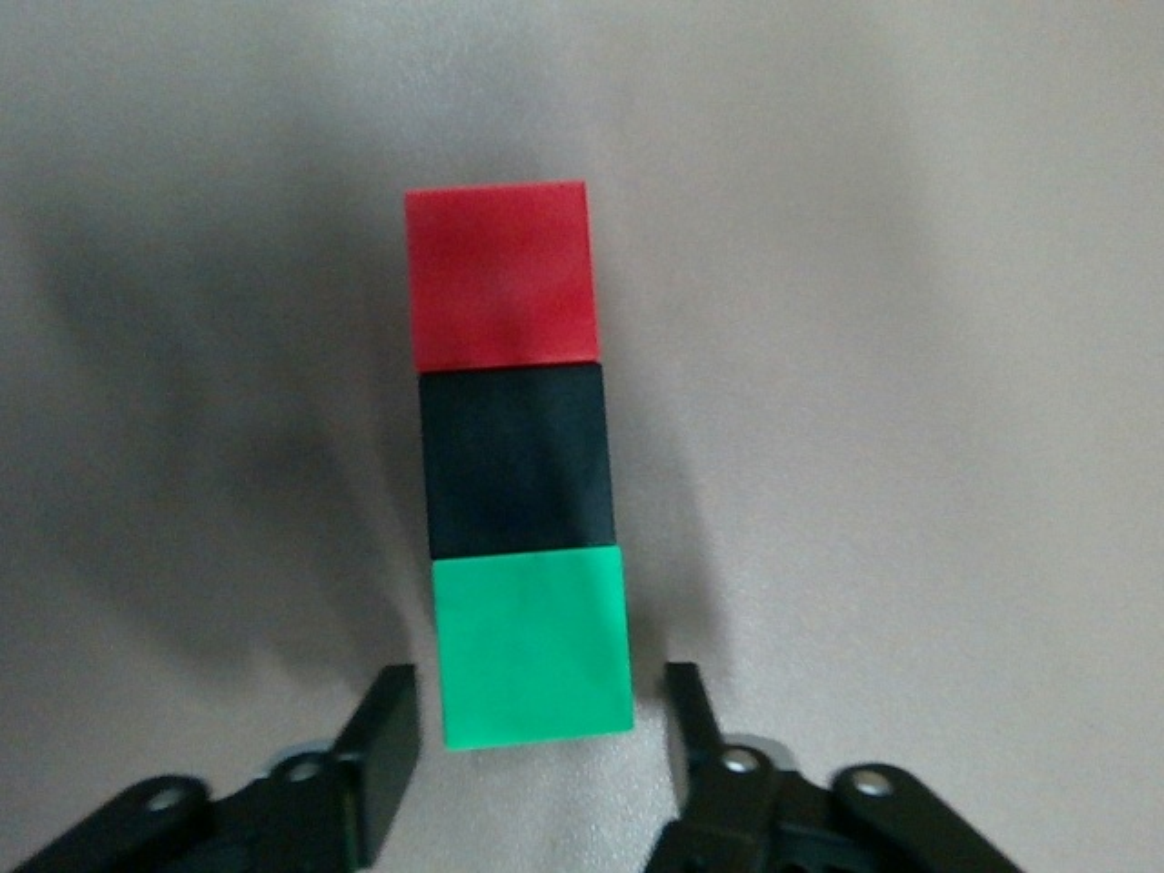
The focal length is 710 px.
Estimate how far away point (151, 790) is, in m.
0.104
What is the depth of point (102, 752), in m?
0.153
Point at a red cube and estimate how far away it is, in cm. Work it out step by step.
Location: (501, 271)
Edge pixels: (495, 186), (507, 368)
Size in pixels = √((507 − 495)² + (368 − 186)²) = 182 px
Real size ≈ 3.3 cm
Depth = focal length × real size / size in pixels = 710 × 3.3 / 182 = 12.9 cm
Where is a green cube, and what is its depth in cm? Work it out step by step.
Location: (531, 650)
Edge pixels: (439, 655), (627, 640)
Size in pixels = √((627 − 439)² + (655 − 640)²) = 189 px
Real size ≈ 3.3 cm
Depth = focal length × real size / size in pixels = 710 × 3.3 / 189 = 12.4 cm
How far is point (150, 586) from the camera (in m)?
0.156
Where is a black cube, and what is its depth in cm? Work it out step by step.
Location: (517, 459)
Edge pixels: (509, 367), (523, 552)
Size in pixels = √((523 − 509)² + (552 − 367)²) = 186 px
Real size ≈ 3.3 cm
Depth = focal length × real size / size in pixels = 710 × 3.3 / 186 = 12.6 cm
